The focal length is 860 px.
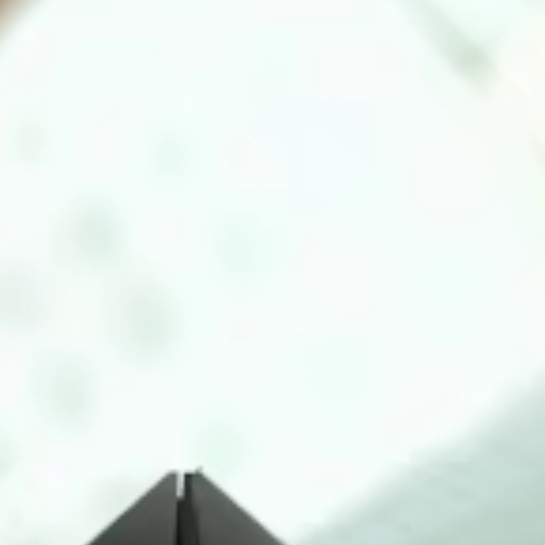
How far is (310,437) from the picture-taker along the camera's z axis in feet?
1.583

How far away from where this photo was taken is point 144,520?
0.522 feet

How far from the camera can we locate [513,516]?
432 millimetres

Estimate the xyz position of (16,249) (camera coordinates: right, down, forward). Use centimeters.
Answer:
(-17.6, -1.6, 58.3)

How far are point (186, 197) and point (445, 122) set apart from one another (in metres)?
0.161

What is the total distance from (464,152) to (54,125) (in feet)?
0.904

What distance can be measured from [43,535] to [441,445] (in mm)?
258

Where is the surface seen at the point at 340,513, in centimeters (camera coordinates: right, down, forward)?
(3.7, 13.0, 46.5)

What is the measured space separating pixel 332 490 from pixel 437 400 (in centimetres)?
7.5

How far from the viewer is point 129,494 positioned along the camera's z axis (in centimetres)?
51.5

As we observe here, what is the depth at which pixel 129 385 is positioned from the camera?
0.531 m

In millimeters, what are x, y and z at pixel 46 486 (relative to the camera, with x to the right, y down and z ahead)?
(-145, 138, 538)

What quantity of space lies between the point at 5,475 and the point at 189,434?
139 millimetres

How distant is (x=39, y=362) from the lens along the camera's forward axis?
558 mm

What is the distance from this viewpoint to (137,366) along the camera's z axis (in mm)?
531

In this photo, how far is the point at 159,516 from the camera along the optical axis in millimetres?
162

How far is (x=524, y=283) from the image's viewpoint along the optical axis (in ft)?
1.474

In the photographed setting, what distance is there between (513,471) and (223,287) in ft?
0.630
